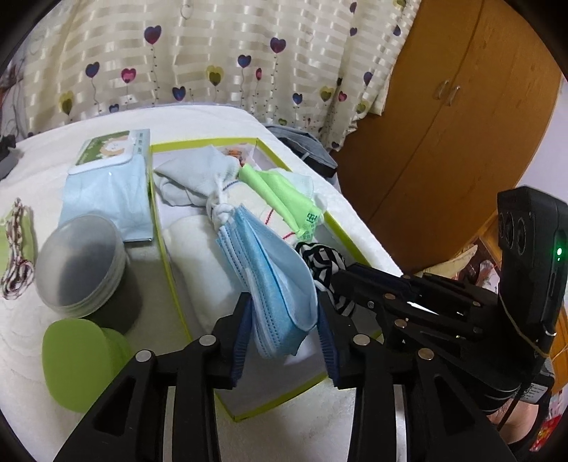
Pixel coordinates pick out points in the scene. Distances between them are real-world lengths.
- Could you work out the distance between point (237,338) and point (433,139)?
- 922mm
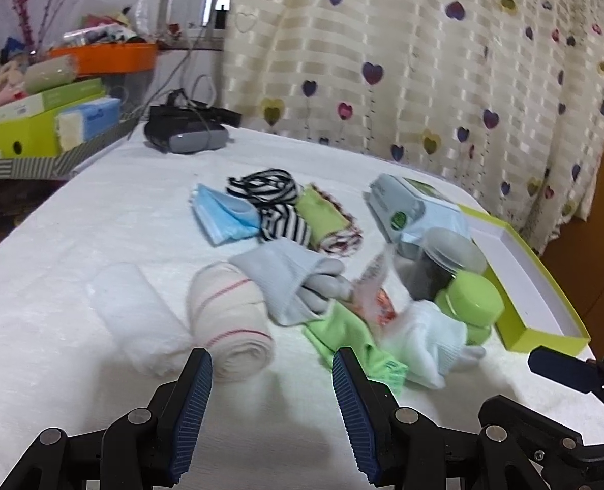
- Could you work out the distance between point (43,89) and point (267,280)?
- 657mm
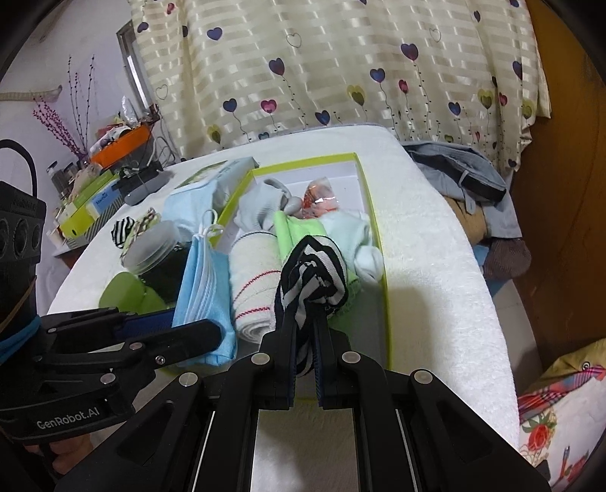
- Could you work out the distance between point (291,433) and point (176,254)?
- 181mm
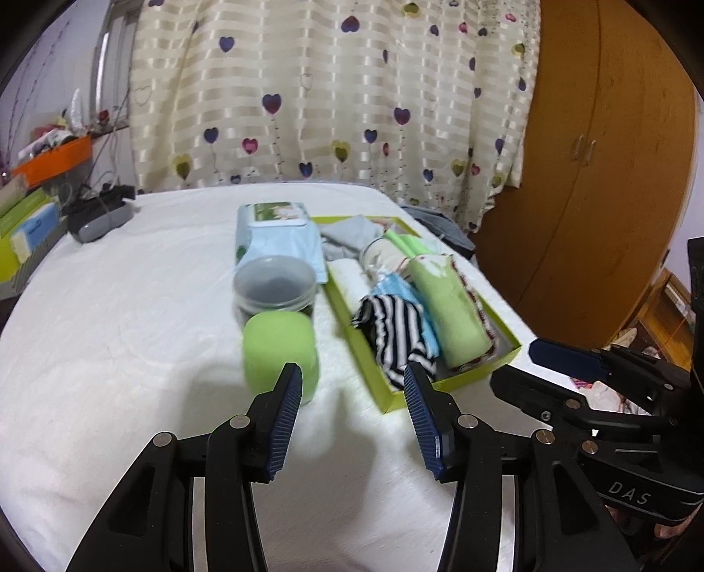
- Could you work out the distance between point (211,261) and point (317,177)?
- 546mm
